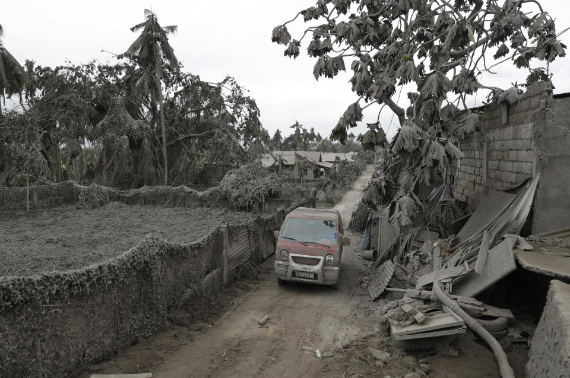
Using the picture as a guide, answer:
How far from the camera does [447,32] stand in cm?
1141

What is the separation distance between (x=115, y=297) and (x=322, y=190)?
94.3 feet

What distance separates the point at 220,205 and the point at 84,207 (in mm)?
8209

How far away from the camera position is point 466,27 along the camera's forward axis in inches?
420

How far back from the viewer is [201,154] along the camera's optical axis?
3638 cm

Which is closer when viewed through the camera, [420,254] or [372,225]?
[420,254]

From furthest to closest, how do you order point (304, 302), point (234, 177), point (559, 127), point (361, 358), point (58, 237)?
point (234, 177) → point (58, 237) → point (304, 302) → point (559, 127) → point (361, 358)

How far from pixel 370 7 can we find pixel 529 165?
28.1ft

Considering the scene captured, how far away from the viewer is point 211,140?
1230 inches

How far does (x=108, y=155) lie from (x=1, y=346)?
26.8 meters

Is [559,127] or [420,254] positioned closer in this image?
[559,127]

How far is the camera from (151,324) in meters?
6.52

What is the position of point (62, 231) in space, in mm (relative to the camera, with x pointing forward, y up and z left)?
(15172, -1743, 9088)

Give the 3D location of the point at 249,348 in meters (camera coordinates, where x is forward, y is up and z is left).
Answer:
(6.41, -2.75, 0.61)

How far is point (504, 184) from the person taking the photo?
9430mm

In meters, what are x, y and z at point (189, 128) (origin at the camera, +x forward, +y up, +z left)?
(32.78, 5.33, 8.45)

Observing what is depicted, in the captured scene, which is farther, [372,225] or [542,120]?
[372,225]

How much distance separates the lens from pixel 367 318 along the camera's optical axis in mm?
7945

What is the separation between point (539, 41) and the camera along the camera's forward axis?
1212 centimetres

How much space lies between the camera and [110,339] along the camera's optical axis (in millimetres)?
5562

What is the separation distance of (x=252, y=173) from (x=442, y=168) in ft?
44.8

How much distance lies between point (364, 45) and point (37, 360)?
13419 millimetres

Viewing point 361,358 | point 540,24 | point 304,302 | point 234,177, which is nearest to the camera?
point 361,358
